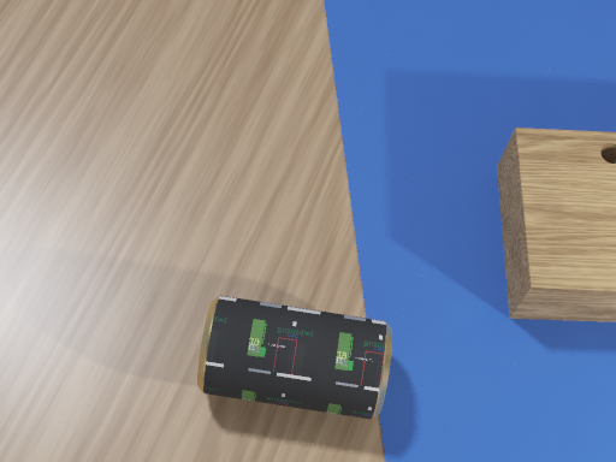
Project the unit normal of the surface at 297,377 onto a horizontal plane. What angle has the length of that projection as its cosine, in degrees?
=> 49°
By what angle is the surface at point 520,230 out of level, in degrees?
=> 88°
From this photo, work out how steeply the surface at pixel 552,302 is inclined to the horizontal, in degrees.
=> 90°
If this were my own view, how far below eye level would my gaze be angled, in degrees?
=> 64°
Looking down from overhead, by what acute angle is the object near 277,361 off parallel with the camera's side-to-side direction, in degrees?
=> 8°
